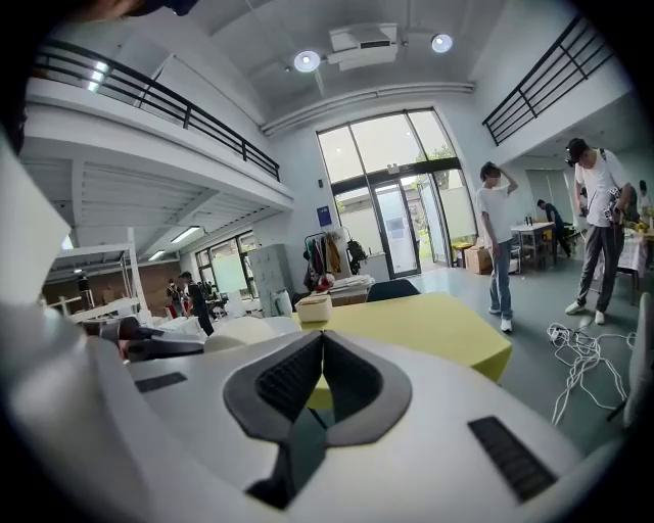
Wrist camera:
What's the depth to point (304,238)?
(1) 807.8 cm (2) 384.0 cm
2
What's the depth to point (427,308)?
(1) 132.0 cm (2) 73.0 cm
2
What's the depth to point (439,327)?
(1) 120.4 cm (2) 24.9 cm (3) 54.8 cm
3
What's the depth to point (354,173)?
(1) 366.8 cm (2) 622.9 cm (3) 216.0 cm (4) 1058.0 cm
1
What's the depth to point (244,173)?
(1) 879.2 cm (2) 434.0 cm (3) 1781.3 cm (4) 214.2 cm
4
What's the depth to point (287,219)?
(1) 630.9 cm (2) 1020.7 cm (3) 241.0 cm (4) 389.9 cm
4
